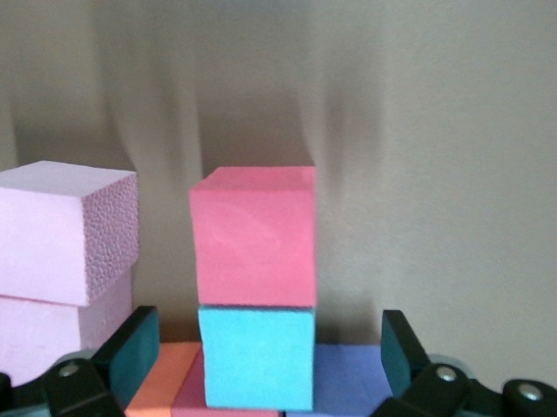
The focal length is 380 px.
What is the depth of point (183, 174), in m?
0.24
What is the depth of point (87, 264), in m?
0.19
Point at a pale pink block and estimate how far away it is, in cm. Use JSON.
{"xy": [59, 223], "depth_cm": 18.5}
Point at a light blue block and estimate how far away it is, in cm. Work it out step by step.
Pixel: (257, 348)
Edge pixels: (204, 357), (312, 360)
Span in the image = √((312 − 204)² + (360 − 357)²) = 108 px
Real span ≈ 5.6 cm
Distance from the camera = focal length × real span / span in the image = 380 × 5.6 / 108 = 19.7 cm
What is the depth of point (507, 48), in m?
0.21
